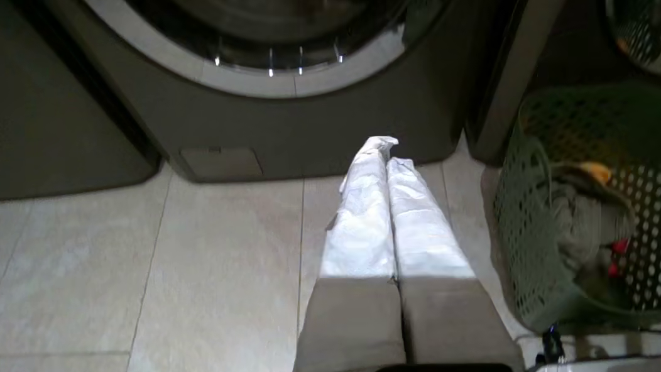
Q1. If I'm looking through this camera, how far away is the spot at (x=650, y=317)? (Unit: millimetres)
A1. 535 mm.

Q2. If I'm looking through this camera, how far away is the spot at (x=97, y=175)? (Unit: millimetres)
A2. 938 mm.

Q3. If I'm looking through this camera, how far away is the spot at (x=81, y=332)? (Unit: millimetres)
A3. 834 mm.

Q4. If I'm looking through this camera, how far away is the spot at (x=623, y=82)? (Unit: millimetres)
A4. 654 mm.

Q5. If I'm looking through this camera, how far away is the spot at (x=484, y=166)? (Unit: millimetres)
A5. 947 mm.

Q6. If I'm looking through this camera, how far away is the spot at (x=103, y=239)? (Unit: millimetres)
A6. 936 mm.

